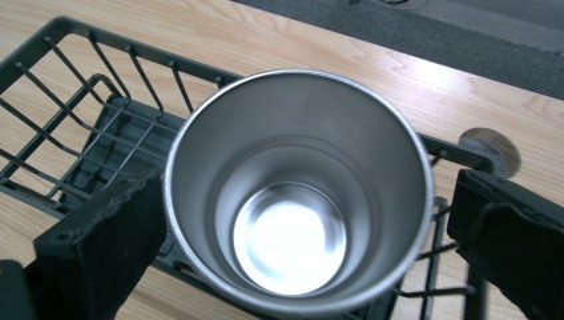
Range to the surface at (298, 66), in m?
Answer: 0.282 metres
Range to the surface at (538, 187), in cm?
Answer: 22.3 centimetres
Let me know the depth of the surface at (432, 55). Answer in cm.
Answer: 118.7 centimetres
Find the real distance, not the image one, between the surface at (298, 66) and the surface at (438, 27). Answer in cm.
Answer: 128.7 centimetres
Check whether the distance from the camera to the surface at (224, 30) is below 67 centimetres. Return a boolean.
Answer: true
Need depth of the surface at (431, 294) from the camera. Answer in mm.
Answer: 127 millimetres
